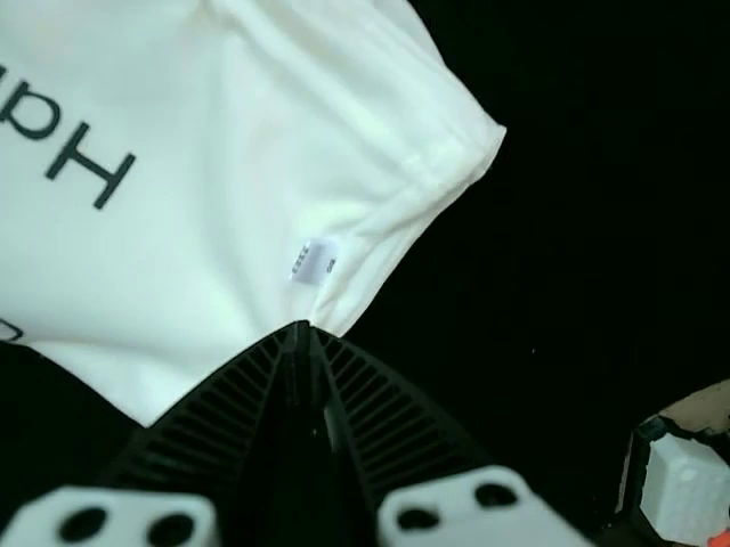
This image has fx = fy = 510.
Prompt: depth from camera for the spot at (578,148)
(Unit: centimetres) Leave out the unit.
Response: 18

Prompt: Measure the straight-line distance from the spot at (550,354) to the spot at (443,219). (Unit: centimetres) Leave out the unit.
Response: 7

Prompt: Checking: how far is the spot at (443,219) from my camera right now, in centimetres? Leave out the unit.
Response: 19

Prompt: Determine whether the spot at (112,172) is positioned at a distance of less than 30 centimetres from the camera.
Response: yes

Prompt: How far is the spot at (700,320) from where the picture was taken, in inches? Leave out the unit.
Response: 8

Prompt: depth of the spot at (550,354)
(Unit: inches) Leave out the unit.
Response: 8

